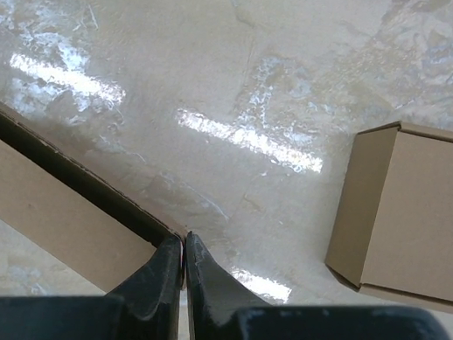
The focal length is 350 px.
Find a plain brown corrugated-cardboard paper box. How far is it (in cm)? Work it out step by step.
Pixel: (394, 234)
Endpoints: (389, 298), (423, 126)
Size in pixels = √((423 − 389)² + (298 − 126)²) = 175 px
True size ≈ 11.3 cm
Distance = focal length × true size ÷ size in pixels = 350 × 11.3 ÷ 175 = 22.6 cm
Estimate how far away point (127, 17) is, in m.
0.277
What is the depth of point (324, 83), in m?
0.274
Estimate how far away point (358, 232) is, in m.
0.240
